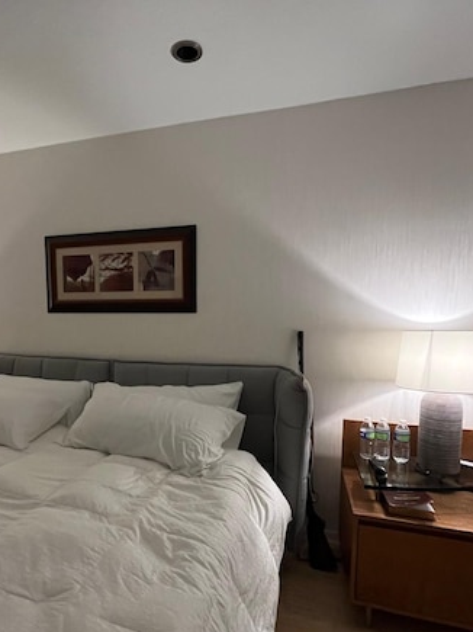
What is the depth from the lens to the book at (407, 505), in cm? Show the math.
Edge pixels: (380, 500), (434, 508)
Actual size across the line of sight: about 21.6 cm
Apparent size = sqrt((434 - 380)^2 + (508 - 500)^2) = 55 px
Focal length: about 400 px
Depth = focal length * actual size / apparent size = 400 * 21.6 / 55 = 157.1 cm
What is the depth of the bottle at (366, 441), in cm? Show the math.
Edge pixels: (367, 417), (367, 460)
Actual size across the line of sight: about 20.6 cm
Apparent size = 460 - 417 = 43 px
Depth = focal length * actual size / apparent size = 400 * 20.6 / 43 = 191.6 cm
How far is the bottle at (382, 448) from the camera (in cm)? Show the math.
Edge pixels: (383, 419), (381, 473)
Actual size across the line of sight: about 25.5 cm
Apparent size = sqrt((383 - 381)^2 + (473 - 419)^2) = 54 px
Depth = focal length * actual size / apparent size = 400 * 25.5 / 54 = 188.9 cm
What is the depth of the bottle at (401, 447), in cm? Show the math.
Edge pixels: (401, 420), (401, 480)
Actual size across the line of sight: about 27.9 cm
Apparent size = 480 - 420 = 60 px
Depth = focal length * actual size / apparent size = 400 * 27.9 / 60 = 186.0 cm
